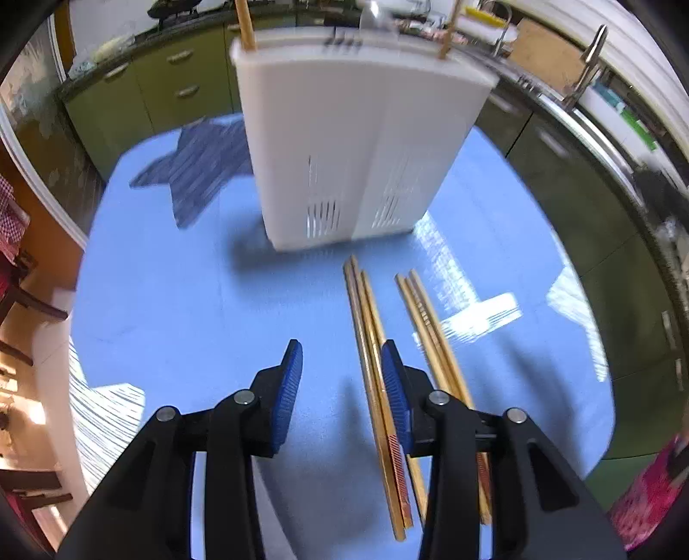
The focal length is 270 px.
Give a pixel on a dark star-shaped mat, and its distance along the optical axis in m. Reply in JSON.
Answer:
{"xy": [198, 168], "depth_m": 0.252}

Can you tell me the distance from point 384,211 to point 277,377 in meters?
0.149

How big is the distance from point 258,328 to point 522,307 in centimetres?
24.3

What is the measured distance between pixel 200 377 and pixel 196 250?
0.110m

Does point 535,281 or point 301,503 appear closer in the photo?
point 301,503

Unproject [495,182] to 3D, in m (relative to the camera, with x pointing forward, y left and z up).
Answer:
(0.300, -0.210, 0.137)

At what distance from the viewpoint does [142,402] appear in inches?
5.72

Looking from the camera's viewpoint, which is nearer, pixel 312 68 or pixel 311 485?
pixel 312 68

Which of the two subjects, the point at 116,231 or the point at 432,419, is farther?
the point at 116,231

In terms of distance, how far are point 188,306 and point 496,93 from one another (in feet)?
2.670

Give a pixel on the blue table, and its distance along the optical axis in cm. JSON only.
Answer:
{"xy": [172, 301], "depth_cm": 18.4}

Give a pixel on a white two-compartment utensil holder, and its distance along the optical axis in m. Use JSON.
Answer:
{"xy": [357, 142], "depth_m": 0.129}

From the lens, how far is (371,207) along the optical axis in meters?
0.189

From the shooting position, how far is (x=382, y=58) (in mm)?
83

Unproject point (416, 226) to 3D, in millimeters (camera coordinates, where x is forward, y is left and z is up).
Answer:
(243, -72, 54)

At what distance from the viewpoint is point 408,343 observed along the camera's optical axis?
193mm

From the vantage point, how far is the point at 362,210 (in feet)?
0.617

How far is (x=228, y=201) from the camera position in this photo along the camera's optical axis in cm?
23.3

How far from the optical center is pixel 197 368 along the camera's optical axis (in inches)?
6.51

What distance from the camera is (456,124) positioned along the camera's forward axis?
5.00 inches
